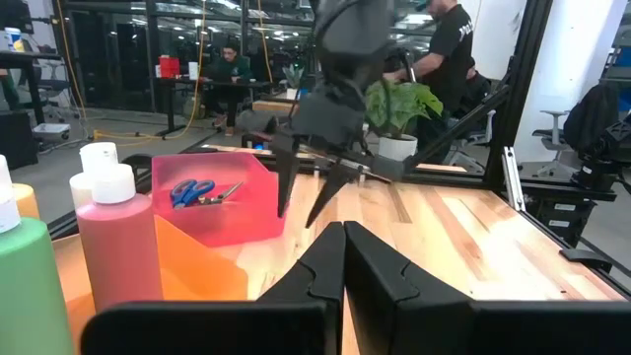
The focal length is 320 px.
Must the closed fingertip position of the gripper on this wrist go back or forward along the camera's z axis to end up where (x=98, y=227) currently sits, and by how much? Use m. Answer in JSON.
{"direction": "forward", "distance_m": 0.115}

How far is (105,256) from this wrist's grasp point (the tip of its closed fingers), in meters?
0.210

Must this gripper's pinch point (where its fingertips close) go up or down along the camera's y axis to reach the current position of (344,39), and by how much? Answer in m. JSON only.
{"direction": "up", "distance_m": 0.138}

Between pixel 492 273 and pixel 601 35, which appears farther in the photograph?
pixel 601 35

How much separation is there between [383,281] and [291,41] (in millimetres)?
4322

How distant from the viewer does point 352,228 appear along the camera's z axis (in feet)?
0.322

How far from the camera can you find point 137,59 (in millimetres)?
4032

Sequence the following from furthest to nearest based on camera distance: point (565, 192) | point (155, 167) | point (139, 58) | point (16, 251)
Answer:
1. point (139, 58)
2. point (565, 192)
3. point (155, 167)
4. point (16, 251)

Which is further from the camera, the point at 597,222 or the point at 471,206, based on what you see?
the point at 597,222

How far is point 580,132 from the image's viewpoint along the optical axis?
273.1 centimetres

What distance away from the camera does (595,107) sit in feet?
8.757

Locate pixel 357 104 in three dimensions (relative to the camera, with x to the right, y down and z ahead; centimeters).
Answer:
(3.6, -7.0, 29.1)

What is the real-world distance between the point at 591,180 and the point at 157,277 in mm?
898

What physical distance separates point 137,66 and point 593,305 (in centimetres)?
487.6

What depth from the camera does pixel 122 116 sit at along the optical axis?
418.3cm

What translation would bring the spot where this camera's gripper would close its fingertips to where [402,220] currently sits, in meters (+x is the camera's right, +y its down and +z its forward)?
(0.142, 0.052, 0.460)

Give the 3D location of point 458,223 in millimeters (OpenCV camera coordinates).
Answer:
(254, 77, 572)

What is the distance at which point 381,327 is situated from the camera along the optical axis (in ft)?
0.217

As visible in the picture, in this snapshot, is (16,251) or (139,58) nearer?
(16,251)

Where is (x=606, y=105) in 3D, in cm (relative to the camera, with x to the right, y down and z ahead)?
(240.3, -62.9, 262.6)

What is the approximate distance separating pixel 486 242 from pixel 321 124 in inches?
15.08

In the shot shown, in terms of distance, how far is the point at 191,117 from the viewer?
396.7 cm

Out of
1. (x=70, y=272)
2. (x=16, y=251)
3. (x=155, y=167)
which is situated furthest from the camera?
(x=155, y=167)

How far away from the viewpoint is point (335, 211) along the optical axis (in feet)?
1.919

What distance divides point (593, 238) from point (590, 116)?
1.034 metres

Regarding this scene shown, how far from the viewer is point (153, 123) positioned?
4237mm

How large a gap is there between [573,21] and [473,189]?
11.201ft
